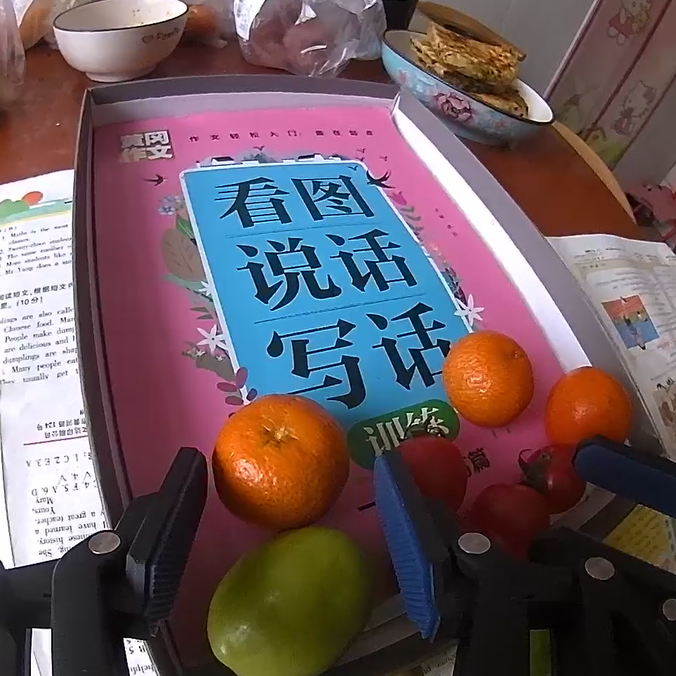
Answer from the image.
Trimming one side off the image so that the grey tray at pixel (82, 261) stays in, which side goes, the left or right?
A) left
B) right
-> B
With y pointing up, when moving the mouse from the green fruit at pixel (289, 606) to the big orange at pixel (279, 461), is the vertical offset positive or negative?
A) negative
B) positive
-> B
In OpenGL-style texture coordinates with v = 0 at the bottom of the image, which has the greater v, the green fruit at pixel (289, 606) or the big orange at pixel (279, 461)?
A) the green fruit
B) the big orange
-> B
